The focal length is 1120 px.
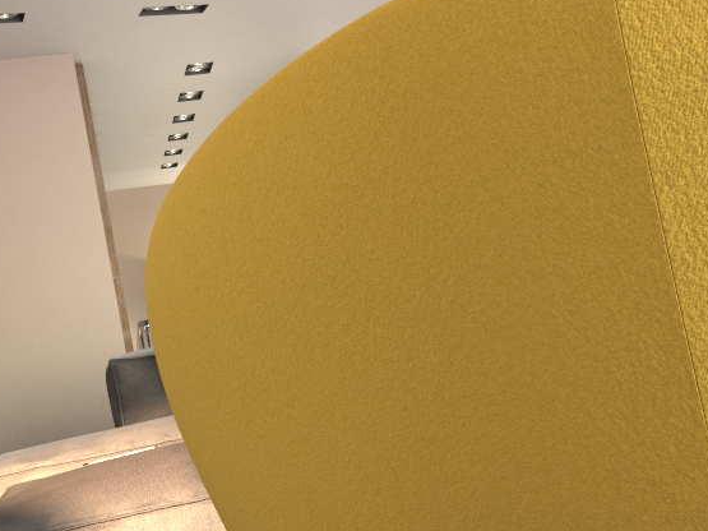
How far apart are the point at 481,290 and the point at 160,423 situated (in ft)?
11.8

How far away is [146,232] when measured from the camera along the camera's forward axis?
14302 millimetres

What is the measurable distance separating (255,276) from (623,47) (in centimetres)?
39

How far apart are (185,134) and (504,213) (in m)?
10.5

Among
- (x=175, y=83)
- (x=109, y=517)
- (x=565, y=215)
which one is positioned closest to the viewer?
(x=565, y=215)

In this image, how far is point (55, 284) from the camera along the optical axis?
7.00 metres

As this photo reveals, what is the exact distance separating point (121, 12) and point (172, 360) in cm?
549

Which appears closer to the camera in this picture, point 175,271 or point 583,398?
point 583,398

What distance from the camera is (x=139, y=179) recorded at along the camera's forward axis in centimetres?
1357

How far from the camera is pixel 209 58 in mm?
7782

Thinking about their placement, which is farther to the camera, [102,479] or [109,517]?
[102,479]

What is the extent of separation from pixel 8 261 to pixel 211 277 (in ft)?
20.4

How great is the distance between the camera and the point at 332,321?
925 millimetres

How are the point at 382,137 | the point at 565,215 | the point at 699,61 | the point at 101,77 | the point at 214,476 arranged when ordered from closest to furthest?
the point at 699,61
the point at 565,215
the point at 382,137
the point at 214,476
the point at 101,77

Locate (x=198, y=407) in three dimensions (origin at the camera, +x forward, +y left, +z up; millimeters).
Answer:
(1149, 154, -142)

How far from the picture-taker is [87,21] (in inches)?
253

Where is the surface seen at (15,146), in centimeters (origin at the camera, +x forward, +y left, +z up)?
(700, 199, 71)

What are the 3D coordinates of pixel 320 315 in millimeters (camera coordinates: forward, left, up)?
(933, 26, -42)

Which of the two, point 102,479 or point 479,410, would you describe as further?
point 102,479

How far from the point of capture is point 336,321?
0.92 m

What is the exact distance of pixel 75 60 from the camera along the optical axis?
730 centimetres

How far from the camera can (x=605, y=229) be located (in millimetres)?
756

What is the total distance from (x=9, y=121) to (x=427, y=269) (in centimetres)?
656
